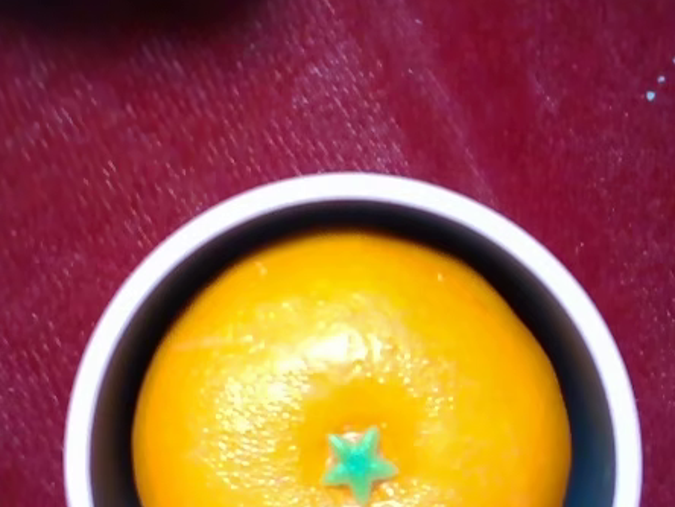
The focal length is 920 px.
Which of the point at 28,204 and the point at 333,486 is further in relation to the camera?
the point at 28,204

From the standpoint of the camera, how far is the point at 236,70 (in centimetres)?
19.8

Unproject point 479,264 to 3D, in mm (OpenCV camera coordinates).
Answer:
(24, 2, 158)

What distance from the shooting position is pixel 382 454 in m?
0.14

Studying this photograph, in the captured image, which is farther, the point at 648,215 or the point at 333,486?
the point at 648,215

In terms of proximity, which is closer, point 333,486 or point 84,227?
point 333,486

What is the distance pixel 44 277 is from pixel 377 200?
8.8cm

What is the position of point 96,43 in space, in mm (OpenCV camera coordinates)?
(-51, -45, 199)

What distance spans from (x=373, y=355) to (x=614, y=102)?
91mm

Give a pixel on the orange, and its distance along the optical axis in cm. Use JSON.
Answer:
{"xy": [347, 442], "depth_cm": 13.4}

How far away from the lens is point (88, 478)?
14.1 centimetres

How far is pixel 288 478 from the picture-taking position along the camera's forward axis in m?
0.13

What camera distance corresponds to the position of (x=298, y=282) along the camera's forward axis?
14.3 centimetres

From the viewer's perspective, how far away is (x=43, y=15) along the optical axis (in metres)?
0.20

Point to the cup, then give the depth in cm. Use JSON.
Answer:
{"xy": [98, 381], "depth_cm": 14.3}

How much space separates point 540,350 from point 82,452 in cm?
7.5

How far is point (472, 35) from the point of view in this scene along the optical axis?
0.645ft

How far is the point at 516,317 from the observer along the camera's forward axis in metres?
0.16

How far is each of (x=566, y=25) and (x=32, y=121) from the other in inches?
4.49
